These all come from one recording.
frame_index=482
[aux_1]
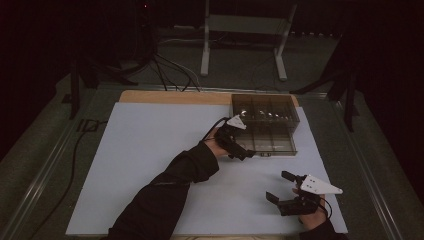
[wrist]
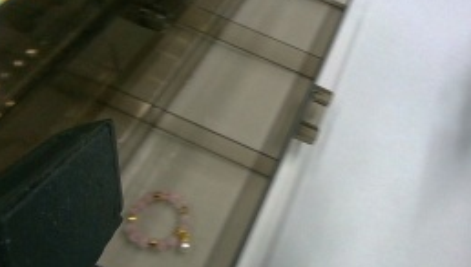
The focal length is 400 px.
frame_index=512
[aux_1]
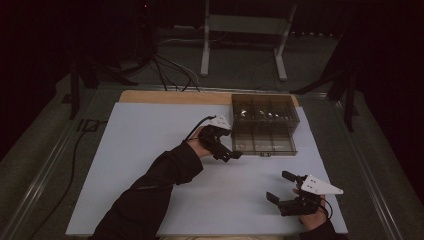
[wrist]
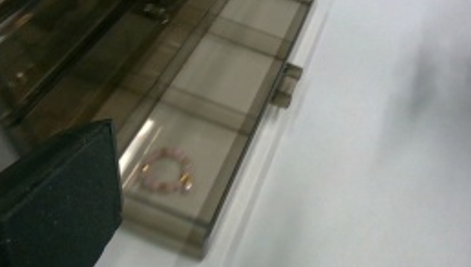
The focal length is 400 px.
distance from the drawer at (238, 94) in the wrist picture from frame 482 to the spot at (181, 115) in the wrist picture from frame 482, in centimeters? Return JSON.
{"result_cm": 3.4}
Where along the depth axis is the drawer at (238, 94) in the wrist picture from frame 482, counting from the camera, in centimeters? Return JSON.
{"result_cm": 22.1}
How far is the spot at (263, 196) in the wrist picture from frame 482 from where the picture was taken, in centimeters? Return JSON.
{"result_cm": 15.7}
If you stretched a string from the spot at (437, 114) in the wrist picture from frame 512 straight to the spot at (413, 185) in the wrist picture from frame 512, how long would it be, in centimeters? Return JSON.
{"result_cm": 6.5}
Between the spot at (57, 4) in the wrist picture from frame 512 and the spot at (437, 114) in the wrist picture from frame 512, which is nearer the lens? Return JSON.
{"result": "spot at (57, 4) in the wrist picture from frame 512"}
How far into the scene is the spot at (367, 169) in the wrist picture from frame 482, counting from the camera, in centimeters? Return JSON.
{"result_cm": 20.1}
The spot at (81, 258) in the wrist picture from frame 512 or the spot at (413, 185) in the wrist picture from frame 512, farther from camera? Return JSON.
{"result": "spot at (413, 185) in the wrist picture from frame 512"}
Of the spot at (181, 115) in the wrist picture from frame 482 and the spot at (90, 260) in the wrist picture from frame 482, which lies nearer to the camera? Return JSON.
{"result": "spot at (90, 260) in the wrist picture from frame 482"}
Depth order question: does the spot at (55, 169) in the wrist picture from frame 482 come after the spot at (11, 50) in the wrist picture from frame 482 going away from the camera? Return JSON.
{"result": false}
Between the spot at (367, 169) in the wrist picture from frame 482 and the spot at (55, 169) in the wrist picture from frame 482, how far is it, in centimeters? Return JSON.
{"result_cm": 16.5}
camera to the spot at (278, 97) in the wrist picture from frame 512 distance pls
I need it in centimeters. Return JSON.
{"result_cm": 23.9}
